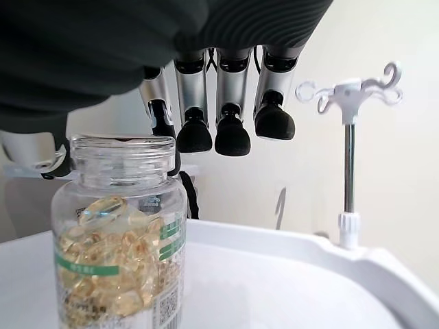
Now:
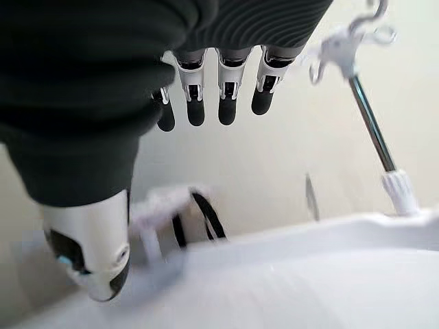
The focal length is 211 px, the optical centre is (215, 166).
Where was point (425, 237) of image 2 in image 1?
[352, 269]
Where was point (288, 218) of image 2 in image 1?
[257, 218]
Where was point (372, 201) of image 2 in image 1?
[328, 226]
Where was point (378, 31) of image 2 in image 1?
[386, 94]
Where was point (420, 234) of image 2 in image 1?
[350, 265]
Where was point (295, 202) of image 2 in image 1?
[267, 207]
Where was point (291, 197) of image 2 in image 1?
[265, 201]
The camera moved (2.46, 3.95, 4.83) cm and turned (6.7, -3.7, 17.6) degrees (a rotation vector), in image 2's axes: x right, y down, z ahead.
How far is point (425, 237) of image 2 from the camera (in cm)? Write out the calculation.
Match in image 1: (352, 269)
Lens distortion: small
Without the rotation = (352, 269) rotated by (-6.7, 3.7, -17.6) degrees = (413, 252)
Parallax in y = 252 - 237 = 15 px
Pixels from centre = 252 - 166 = 86 px
Depth = (focal length * move down - pixels from centre * move ahead) / parallax = (211 * 3.95 - 86 * 4.83) / 15 = (833.45 - 415.38) / 15 = 418.07 / 15 = 27.9 cm
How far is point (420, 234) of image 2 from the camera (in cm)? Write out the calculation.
Match in image 1: (350, 265)
Lens distortion: small
Without the rotation = (350, 265) rotated by (-6.7, 3.7, -17.6) degrees = (409, 249)
Parallax in y = 249 - 234 = 15 px
Pixels from centre = 249 - 166 = 83 px
Depth = (focal length * move down - pixels from centre * move ahead) / parallax = (211 * 3.95 - 83 * 4.83) / 15 = (833.45 - 400.89) / 15 = 432.56 / 15 = 28.8 cm
